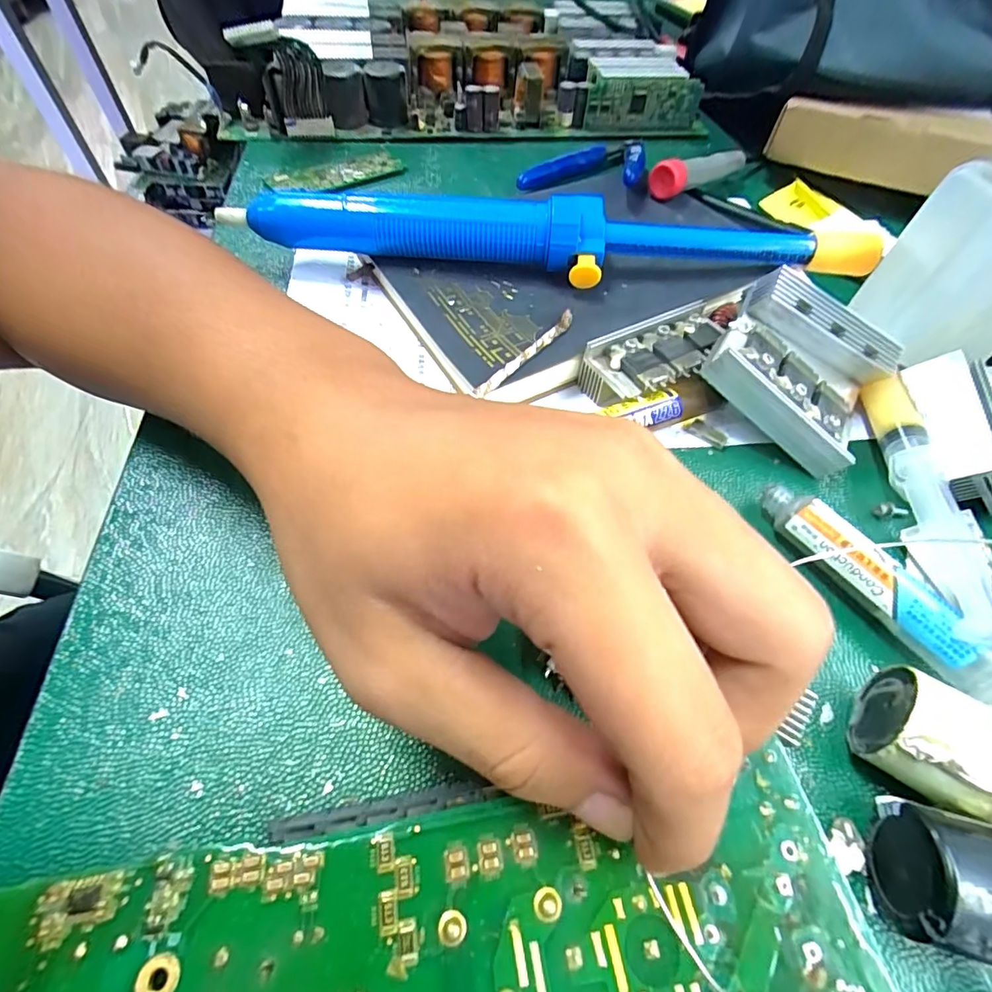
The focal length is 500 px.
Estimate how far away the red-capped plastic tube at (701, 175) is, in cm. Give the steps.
Opposite edges: (647, 190), (744, 153)
True span ≈ 6.7 cm
Span in the image = √((744 - 647)² + (190 - 153)²) = 104 px
Depth = focal length × true span / span in the image = 500 × 6.7 / 104 = 32.2 cm
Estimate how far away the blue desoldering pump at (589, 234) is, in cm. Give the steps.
Opposite edges: (218, 222), (877, 234)
True span ≈ 32.7 cm
Span in the image = √((877 - 218)² + (234 - 222)²) = 659 px
Depth = focal length × true span / span in the image = 500 × 32.7 / 659 = 24.8 cm
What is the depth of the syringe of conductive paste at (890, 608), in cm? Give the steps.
Opposite edges: (768, 485), (991, 686)
True span ≈ 10.3 cm
Span in the image = √((991 - 768)² + (686 - 485)²) = 300 px
Depth = focal length × true span / span in the image = 500 × 10.3 / 300 = 17.2 cm
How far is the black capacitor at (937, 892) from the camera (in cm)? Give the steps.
Opposite edges: (884, 804), (991, 964)
True span ≈ 4.8 cm
Span in the image = √((991 - 884)² + (964 - 804)²) = 192 px
Depth = focal length × true span / span in the image = 500 × 4.8 / 192 = 12.5 cm
